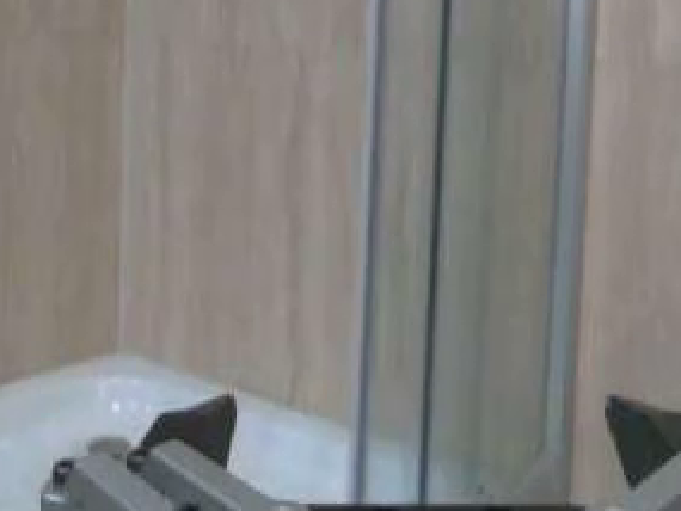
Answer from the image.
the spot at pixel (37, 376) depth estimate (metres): 1.37
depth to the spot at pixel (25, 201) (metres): 1.31
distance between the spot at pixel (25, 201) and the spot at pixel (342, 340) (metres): 0.55
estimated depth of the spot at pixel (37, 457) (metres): 1.17
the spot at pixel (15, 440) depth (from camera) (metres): 1.21
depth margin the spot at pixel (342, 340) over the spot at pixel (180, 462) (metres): 1.10
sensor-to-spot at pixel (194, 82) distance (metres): 1.37
